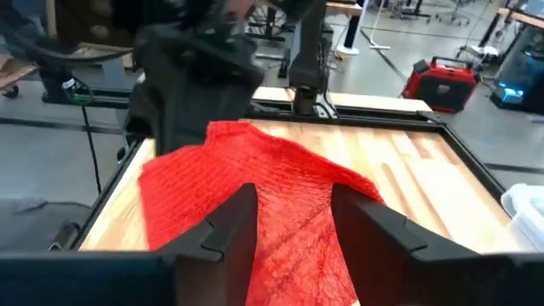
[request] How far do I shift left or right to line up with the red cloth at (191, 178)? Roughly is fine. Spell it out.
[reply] Four centimetres to the left
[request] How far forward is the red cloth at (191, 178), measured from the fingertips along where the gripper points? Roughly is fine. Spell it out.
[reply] One centimetre
